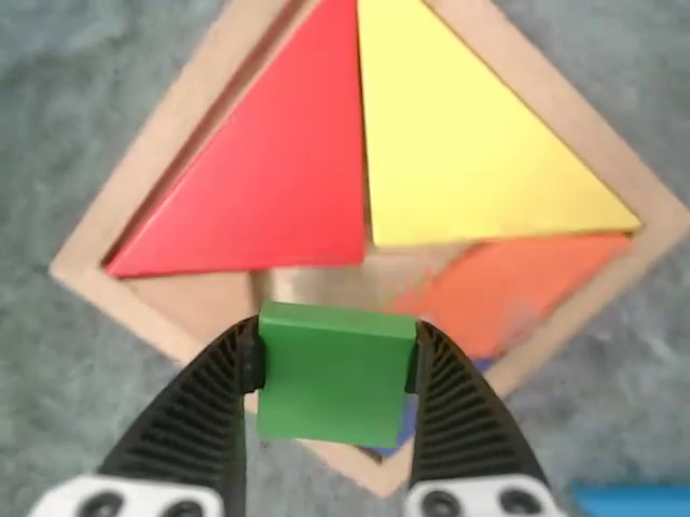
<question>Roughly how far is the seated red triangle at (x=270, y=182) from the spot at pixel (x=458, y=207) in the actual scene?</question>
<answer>Roughly 49 millimeters in a straight line.</answer>
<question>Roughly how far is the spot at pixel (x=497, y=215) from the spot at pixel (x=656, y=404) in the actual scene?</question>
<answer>Roughly 88 millimeters in a straight line.</answer>
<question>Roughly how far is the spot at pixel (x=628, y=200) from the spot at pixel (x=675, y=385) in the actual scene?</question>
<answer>Roughly 68 millimeters in a straight line.</answer>
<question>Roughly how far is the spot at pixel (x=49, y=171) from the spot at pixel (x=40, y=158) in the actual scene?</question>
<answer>Roughly 4 millimeters in a straight line.</answer>
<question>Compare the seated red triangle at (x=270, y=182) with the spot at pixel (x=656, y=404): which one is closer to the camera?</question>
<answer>I'd say the seated red triangle at (x=270, y=182).</answer>
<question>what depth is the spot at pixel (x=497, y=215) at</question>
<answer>126 millimeters.</answer>
